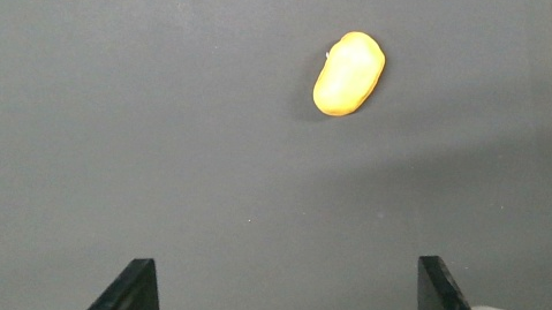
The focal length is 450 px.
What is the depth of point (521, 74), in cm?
50.8
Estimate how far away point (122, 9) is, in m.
0.49
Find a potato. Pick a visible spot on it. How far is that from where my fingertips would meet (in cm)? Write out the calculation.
Where the fingertips would meet: at (289, 286), depth ≈ 16.4 cm
Potato: at (349, 73), depth ≈ 46.4 cm
Ahead = object depth - fingertip depth = 46.4 - 16.4 = 30.0 cm
Right of the fingertips ≈ 4.4 cm
Down from the fingertips ≈ -10.9 cm
Straight-line distance = √(ahead² + right² + down²) = √(30.0² + 4.4² + (-10.9)²) = 32.2 cm
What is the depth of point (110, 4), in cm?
49.2
